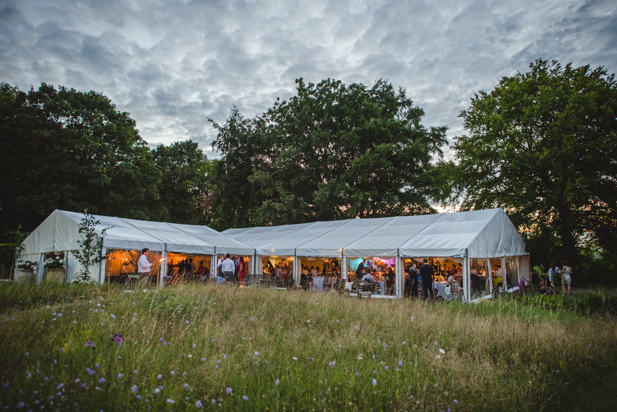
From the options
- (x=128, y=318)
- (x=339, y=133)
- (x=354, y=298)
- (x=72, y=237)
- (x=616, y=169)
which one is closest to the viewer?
(x=128, y=318)

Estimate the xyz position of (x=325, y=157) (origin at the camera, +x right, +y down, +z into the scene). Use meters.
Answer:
(1.19, -3.35, 24.69)

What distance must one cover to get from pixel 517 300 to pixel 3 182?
82.4 ft

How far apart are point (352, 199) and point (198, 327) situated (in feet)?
57.2

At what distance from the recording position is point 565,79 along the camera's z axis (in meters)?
18.6

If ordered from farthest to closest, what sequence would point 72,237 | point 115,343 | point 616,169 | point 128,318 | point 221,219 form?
point 221,219 → point 616,169 → point 72,237 → point 128,318 → point 115,343

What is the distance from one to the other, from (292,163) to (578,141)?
1567 centimetres

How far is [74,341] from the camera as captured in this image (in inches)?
153

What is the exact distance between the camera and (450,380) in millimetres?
3662

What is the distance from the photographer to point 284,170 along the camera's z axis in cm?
2380

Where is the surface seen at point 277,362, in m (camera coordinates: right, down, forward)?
(-0.34, 1.75, 3.99)

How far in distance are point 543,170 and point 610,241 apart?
4782mm

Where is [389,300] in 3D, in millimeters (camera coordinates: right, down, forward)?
(2052, 2370, 8945)

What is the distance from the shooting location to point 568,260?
1823 cm

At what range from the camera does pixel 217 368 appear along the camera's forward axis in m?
3.50

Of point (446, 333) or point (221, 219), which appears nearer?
point (446, 333)

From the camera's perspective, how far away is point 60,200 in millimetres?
20203

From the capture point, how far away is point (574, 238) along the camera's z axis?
18.5 metres

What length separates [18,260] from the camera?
13.1 metres

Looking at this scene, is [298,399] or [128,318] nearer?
[298,399]

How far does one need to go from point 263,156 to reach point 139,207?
976 cm

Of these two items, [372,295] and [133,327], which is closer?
[133,327]

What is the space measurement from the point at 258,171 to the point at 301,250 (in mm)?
10709
